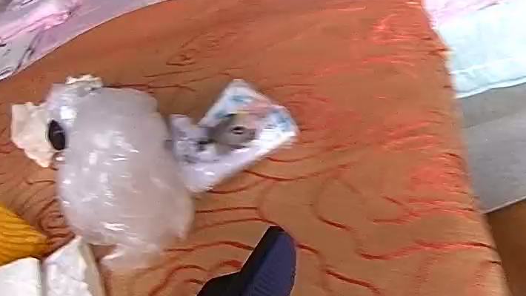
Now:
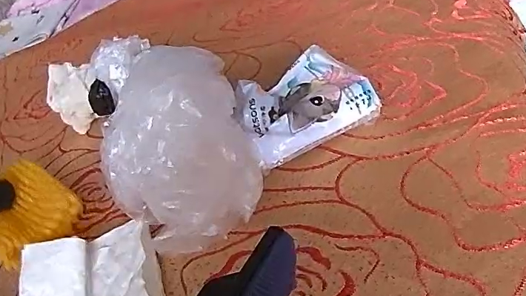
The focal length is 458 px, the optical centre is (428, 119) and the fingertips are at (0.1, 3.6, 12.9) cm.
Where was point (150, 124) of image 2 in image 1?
[93, 159]
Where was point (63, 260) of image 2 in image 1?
[21, 277]
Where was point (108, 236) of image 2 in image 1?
[56, 254]
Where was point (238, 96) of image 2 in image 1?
[170, 129]
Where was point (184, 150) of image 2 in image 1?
[121, 181]
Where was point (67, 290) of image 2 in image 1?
out of view
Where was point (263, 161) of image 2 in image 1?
[193, 186]
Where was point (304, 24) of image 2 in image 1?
[239, 56]
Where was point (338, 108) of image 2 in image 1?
[259, 136]
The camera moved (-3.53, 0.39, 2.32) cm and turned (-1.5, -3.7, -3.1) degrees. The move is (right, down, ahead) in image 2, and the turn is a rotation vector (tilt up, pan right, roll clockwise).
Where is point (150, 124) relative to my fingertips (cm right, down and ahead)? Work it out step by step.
In image 1: (93, 159)
Lens distortion: too large to triangulate
Depth by eye ~ 16.3 cm
Right of the camera ~ -11.5 cm
Down from the camera ~ 0.2 cm
From the fingertips = (right, down, depth) - fingertips = (-11.5, 0.2, 16.3) - (0.1, 3.6, 12.9) = (-11.6, -3.4, 3.4) cm
Between the fingers? no
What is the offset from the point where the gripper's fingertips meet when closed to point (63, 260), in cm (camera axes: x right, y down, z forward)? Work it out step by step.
In image 1: (21, 277)
Lens distortion: too large to triangulate
Depth by eye ~ 15.9 cm
Right of the camera ~ -17.6 cm
Down from the camera ~ 6.7 cm
From the fingertips = (right, down, depth) - fingertips = (-17.6, 6.7, 15.9) - (0.1, 3.6, 12.9) = (-17.7, 3.1, 3.0) cm
Between the fingers? no
